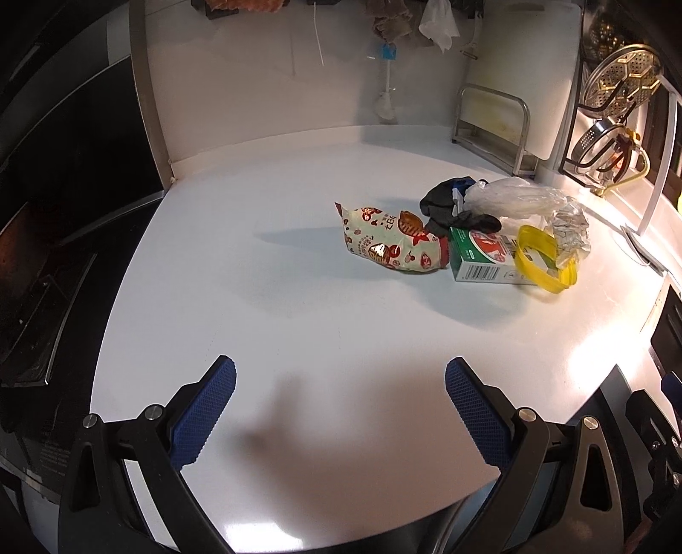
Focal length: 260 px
Looking at the point at (512, 137) and the point at (461, 384), what sits nearer the lens is the point at (461, 384).
Taking depth into account, the point at (493, 321) and the point at (307, 392) are 16 centimeters apart.
Checking the point at (307, 392) against the point at (493, 321), the farther from the camera turns out to be the point at (493, 321).
The distance from the camera to the point at (470, 453) is 12 centimeters.
Along the camera's viewing axis, the point at (497, 185) is 18 centimeters out.
Seen from the camera, the point at (333, 188) lies at a depth of 35 centimeters.
